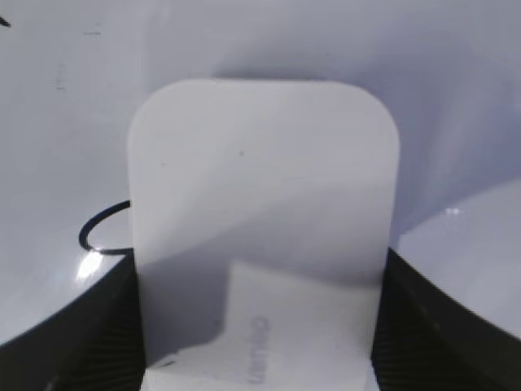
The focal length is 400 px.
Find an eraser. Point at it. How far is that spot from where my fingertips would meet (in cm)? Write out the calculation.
Where the fingertips would meet: pixel (258, 264), depth: about 12.1 cm
Eraser: pixel (260, 179), depth: about 9.3 cm
Ahead = object depth - fingertip depth = 9.3 - 12.1 = -2.8 cm
Right of the fingertips: about 0.1 cm
Down from the fingertips: about -2.6 cm
Total distance = sqrt(ahead^2 + right^2 + down^2) = sqrt((-2.8)^2 + 0.1^2 + (-2.6)^2) = 3.8 cm
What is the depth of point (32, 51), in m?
0.116
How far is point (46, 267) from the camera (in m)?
0.142
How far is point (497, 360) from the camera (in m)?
0.064
